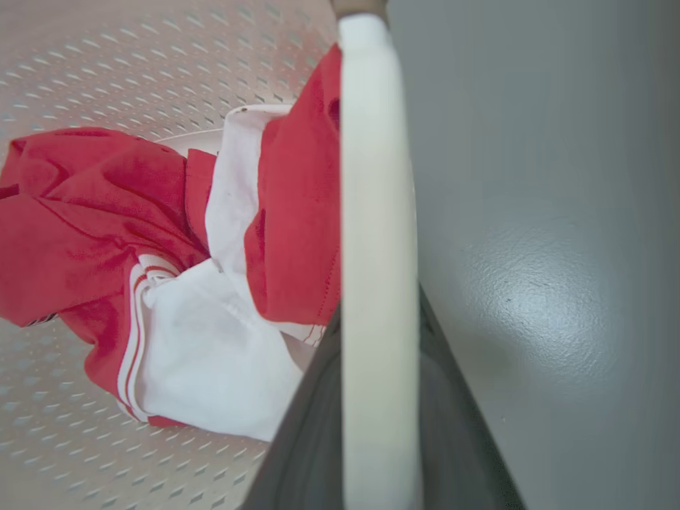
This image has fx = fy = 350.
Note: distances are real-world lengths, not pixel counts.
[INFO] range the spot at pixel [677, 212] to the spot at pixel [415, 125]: 14.3 centimetres
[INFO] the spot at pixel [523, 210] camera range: 18.2 centimetres
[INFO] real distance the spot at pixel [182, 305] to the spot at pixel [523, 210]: 18.4 centimetres
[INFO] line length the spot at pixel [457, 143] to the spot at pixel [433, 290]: 8.7 centimetres
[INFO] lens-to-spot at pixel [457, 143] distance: 19.7 centimetres
